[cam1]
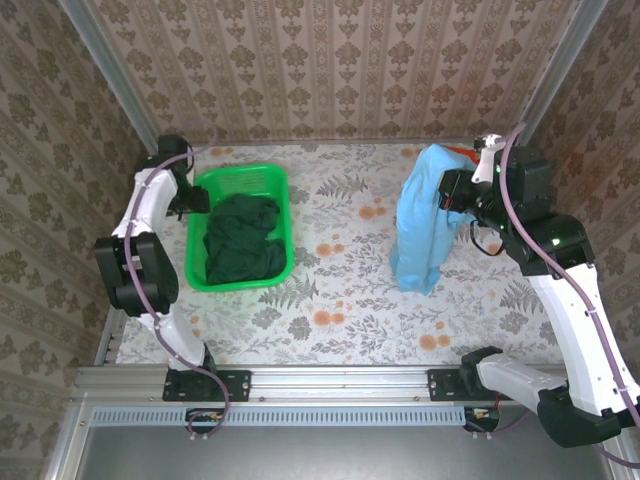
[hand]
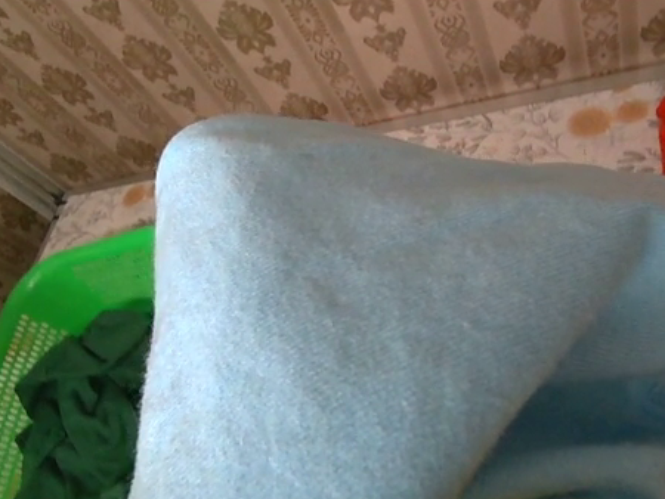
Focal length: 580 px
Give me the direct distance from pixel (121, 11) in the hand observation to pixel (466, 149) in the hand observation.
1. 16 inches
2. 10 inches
1. 16 inches
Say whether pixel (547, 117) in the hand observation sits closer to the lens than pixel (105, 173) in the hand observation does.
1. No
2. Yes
2. Yes
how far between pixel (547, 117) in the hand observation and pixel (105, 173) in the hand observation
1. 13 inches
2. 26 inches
2. 26 inches
